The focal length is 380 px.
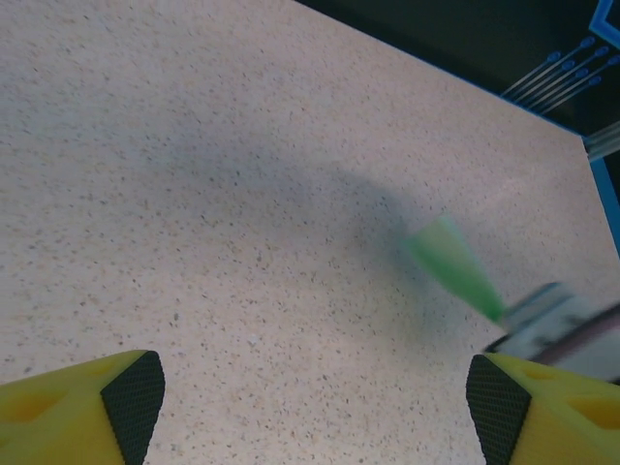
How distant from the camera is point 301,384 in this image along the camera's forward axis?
0.316 metres

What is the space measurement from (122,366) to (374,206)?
364 millimetres

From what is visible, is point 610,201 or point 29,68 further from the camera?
point 610,201

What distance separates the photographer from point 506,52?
1.917ft

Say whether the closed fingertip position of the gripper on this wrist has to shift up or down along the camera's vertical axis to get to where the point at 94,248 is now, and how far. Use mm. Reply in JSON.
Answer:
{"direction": "up", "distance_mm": 22}

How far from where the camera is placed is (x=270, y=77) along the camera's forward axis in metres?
0.415

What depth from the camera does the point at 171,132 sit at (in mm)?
339

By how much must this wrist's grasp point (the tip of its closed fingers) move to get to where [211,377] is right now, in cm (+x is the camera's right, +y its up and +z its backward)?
(-7.6, -7.6, -19.3)

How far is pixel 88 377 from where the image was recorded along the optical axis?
2.92 inches

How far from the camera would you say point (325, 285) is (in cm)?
35.9

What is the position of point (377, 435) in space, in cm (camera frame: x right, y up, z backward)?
(6.0, -18.0, -33.1)

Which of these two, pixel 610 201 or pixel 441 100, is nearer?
pixel 441 100

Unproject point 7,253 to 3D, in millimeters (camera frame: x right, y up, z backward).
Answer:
(-206, -15, -254)

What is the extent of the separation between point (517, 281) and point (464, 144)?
0.203m

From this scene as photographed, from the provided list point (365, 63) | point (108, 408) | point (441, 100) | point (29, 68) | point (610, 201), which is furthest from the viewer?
point (610, 201)

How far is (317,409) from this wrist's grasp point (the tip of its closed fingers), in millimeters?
250

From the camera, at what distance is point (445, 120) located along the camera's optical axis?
1.771 ft

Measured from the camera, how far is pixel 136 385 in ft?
0.265

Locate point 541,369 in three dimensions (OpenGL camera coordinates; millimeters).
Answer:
(48, -29, -78)

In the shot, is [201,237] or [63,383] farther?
[201,237]

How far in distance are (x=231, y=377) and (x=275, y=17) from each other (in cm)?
40.4

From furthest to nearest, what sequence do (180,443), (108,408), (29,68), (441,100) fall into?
1. (441,100)
2. (29,68)
3. (180,443)
4. (108,408)

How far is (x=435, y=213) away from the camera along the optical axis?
1.520ft

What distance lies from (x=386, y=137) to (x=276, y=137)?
0.152 meters

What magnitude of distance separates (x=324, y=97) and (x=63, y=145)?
273 mm

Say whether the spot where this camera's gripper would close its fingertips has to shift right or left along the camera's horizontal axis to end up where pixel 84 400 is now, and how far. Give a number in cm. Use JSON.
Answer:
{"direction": "left", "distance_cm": 4.1}

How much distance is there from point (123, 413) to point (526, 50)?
0.705 meters
